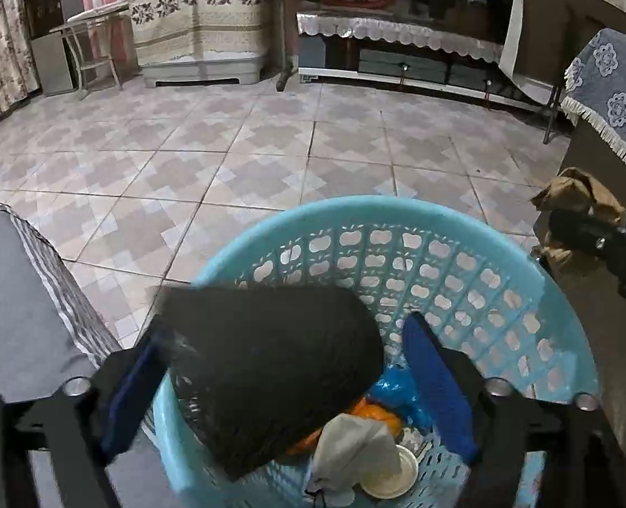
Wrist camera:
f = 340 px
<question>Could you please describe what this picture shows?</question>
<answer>A gripper with two blue-padded fingers is positioned over a light-blue plastic basket holding assorted items, with a blurry black object by its left finger, in a room with a tiled floor.</answer>
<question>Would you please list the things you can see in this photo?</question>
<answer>A blue basket with assorted items, a black object, gripper fingers, a tiled floor, patterned cloths and some furniture.</answer>
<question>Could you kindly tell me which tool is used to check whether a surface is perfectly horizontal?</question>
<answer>A spirit level.</answer>
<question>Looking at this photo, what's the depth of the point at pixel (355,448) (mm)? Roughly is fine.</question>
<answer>~273 mm.</answer>
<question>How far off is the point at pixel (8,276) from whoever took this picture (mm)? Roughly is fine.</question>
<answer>~192 mm.</answer>
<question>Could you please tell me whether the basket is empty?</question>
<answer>No, it isn't empty.</answer>
